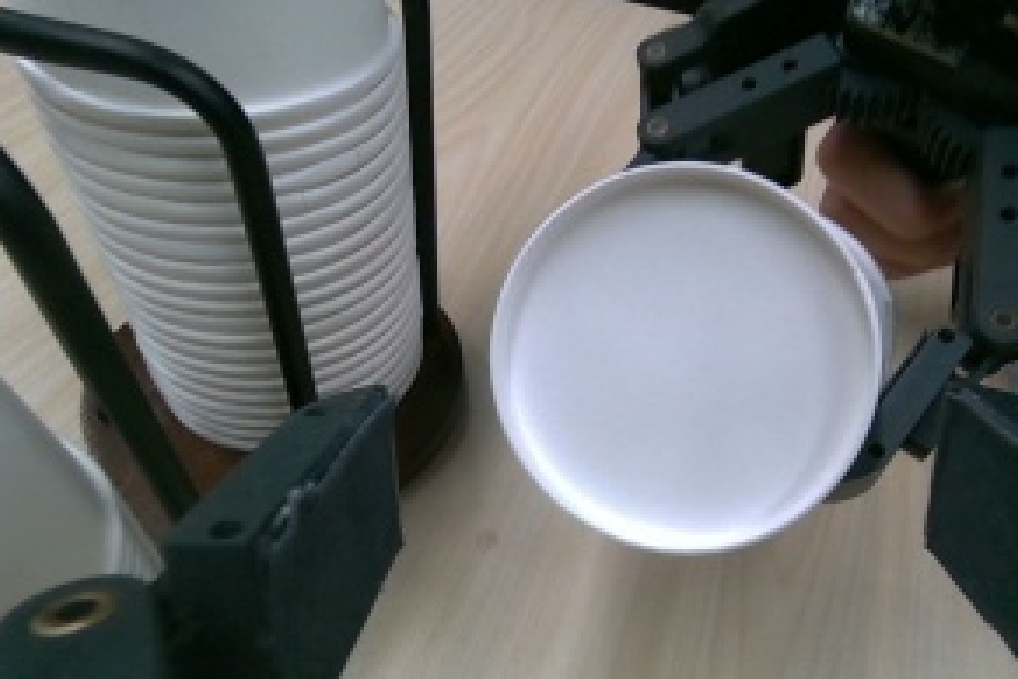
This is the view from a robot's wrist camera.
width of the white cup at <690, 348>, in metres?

0.053 m

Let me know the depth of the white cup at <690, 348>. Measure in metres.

0.105 m

